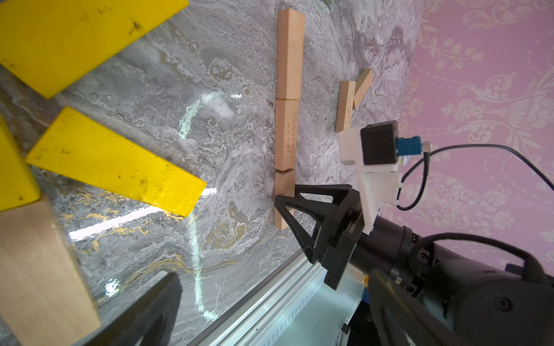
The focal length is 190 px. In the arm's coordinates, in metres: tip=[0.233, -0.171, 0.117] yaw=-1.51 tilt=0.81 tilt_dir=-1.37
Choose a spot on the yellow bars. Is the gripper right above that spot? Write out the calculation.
Yellow bars: at (113, 161)
Going straight down, the gripper lands at: (191, 207)
Gap right in the picture: about -0.038 m
Gap up in the picture: about 0.045 m
Picture right, in the arm's axes = (cos(yaw), sin(yaw)) = (cos(-1.51), sin(-1.51)) = (0.061, -0.998)
Picture up, in the arm's axes = (-sin(yaw), cos(yaw)) = (0.998, 0.061)
Move = gap right * picture right + gap up * picture up = -0.038 * (0.061, -0.998) + 0.045 * (0.998, 0.061) = (0.043, 0.041) m
Goal = tip + move = (0.233, -0.171) + (0.043, 0.041) = (0.276, -0.130) m
Length of the move = sqrt(0.043^2 + 0.041^2) = 0.059 m
Lined up (within 0.02 m)? 0.059 >= 0.02, so no
